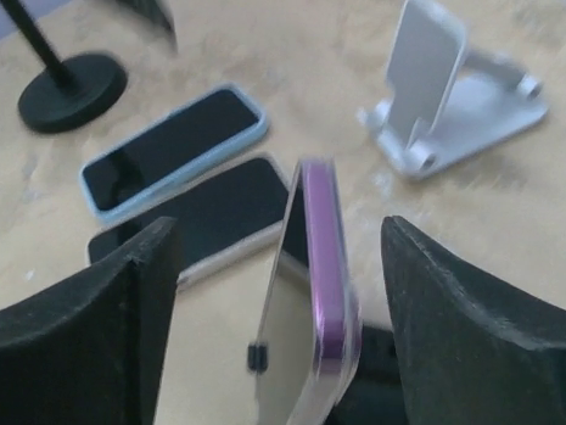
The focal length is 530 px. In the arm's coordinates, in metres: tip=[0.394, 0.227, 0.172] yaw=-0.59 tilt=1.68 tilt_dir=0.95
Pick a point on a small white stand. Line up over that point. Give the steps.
Small white stand: pixel (432, 101)
Going straight down, the gripper lands at: (297, 265)
Error right in the picture ≈ 0.067 m
Error up in the picture ≈ 0.163 m
Picture right, in the arm's axes = (cos(yaw), sin(yaw)) = (cos(-0.59), sin(-0.59)) = (0.831, -0.556)
Picture up, in the arm's axes = (-sin(yaw), cos(yaw)) = (0.556, 0.831)
Move = error right × picture right + error up × picture up = 0.067 × (0.831, -0.556) + 0.163 × (0.556, 0.831) = (0.146, 0.098) m
Target = tip + move = (0.394, 0.227) + (0.146, 0.098) = (0.540, 0.325) m
Length of the move = √(0.146² + 0.098²) = 0.176 m
Lined up before the move (within 0.02 m)? 0.176 ≥ 0.02, so no
